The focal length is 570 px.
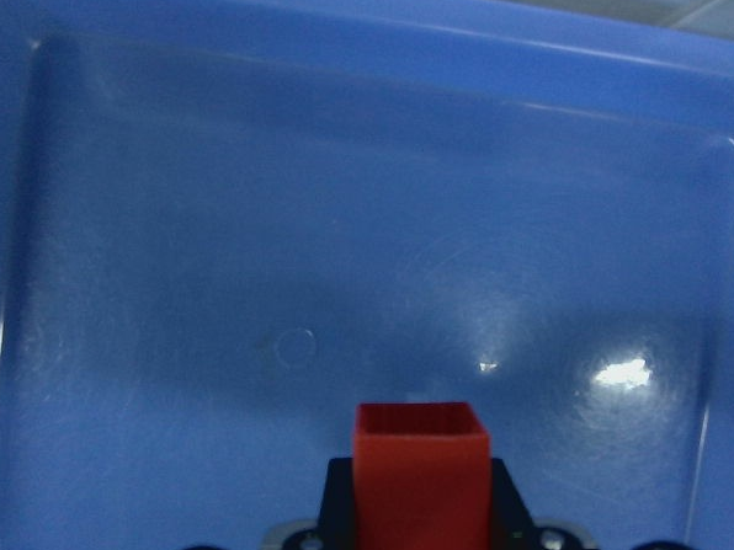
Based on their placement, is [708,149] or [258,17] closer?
[258,17]

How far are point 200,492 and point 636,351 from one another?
0.18 meters

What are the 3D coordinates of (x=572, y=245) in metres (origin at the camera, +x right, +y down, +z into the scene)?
(0.083, -0.012, 0.229)

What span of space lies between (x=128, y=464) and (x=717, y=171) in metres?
0.26

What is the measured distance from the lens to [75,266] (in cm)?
21.8

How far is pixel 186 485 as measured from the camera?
8.82 inches

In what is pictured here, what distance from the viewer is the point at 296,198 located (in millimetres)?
222

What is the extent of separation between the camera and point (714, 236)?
0.760 ft

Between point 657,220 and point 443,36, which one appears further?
point 657,220

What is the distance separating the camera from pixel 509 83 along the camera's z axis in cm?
21.7

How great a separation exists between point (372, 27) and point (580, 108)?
0.09 meters

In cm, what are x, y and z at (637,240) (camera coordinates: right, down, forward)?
(11.0, -1.4, 23.0)

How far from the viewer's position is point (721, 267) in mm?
233

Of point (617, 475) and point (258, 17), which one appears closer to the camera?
point (258, 17)

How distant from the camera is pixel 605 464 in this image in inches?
9.17

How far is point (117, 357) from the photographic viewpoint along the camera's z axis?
221 millimetres

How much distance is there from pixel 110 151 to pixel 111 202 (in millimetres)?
19

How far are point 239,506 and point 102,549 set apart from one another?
0.181 feet

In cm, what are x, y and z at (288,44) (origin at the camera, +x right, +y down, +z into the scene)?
(-2.9, -8.4, 21.0)

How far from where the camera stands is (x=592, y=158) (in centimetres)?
22.7
